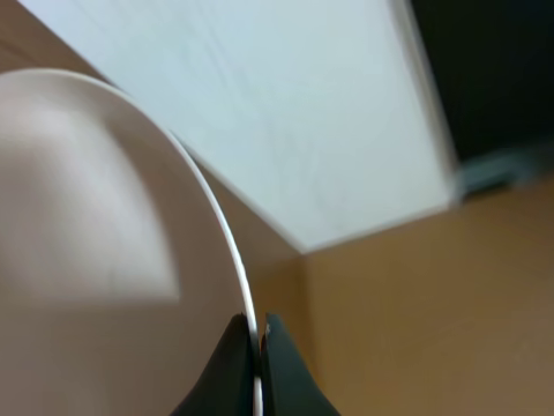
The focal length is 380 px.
How much distance lies between pixel [416, 202] and pixel [170, 395], point to point?
A: 0.545m B: 0.785m C: 1.129m
-> B
Quick one: depth of pixel [387, 160]?
A: 0.703m B: 1.374m
-> A
Need the farther of pixel [507, 16] and pixel [366, 283] from the camera.
A: pixel [366, 283] B: pixel [507, 16]
-> A
So how far away from us is pixel [170, 395] in this picture?
A: 0.162m B: 0.109m C: 0.073m D: 0.242m
-> B
Distance, pixel [507, 16] to pixel [521, 57]?
A: 0.017m B: 0.038m C: 0.081m
-> C
distance camera pixel [521, 57]
A: 0.577m B: 0.134m C: 0.218m D: 0.354m
-> A
